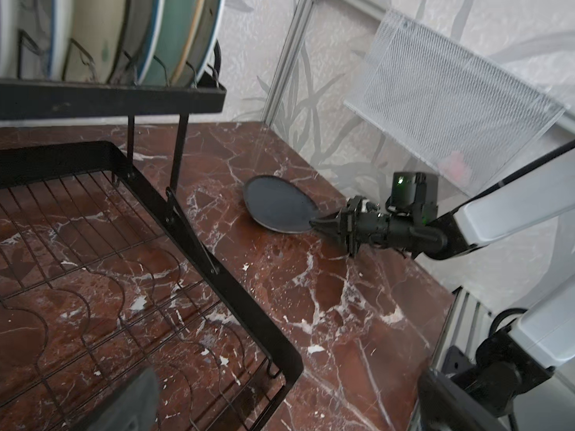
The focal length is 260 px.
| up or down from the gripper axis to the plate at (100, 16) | up |
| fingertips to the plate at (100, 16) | 0.186 m |
